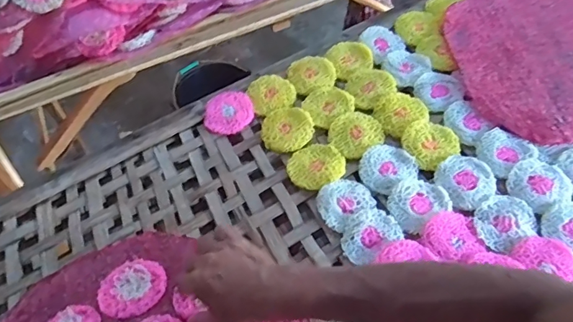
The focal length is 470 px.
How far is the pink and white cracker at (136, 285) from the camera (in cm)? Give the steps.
Endpoints: (98, 289), (166, 289)
Real size ≈ 8.4 cm
Apparent size = 166 - 98 = 68 px
Distance from the camera = focal length * real size / apparent size = 470 * 8.4 / 68 = 58.1 cm
